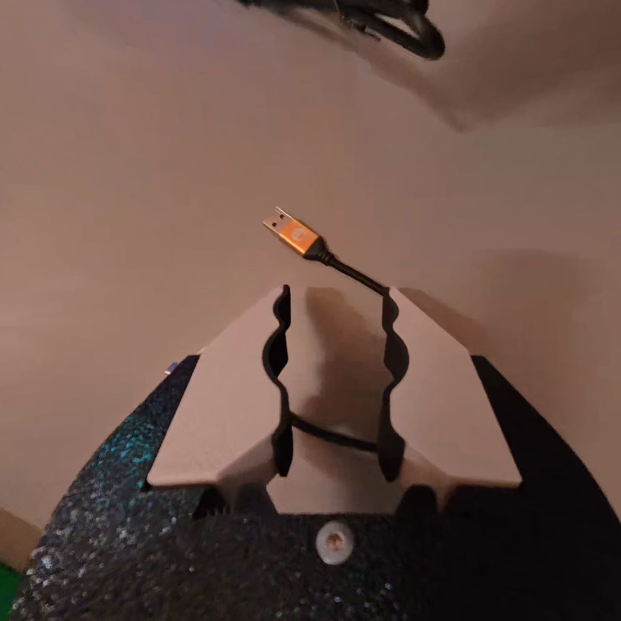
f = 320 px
How far back from the lens is pixel (415, 151)? [cm] Answer in JSON. -> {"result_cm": 16.6}
Is pixel (348, 35) located more distant from the camera compared to pixel (13, 254)? Answer in JSON. -> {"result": false}
Identify the one closer to the camera: pixel (356, 485) or pixel (37, 251). Answer in JSON. -> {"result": "pixel (356, 485)"}
What's the as-the-crow-flies distance from pixel (348, 35) to pixel (415, 151)? [cm] Answer in JSON. -> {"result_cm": 7.4}
distance from camera to pixel (277, 275)? [cm] Answer in JSON. -> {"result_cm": 17.8}
Estimate the real-world distance between pixel (205, 255) and pixel (356, 485). [cm] Answer in JSON. -> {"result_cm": 14.9}
How far does pixel (205, 255) lie from the point of view of this shot? [cm] Answer in JSON. -> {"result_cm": 18.8}
dist pixel (37, 251) to pixel (13, 254)? [cm] Answer in JSON. -> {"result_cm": 1.6}
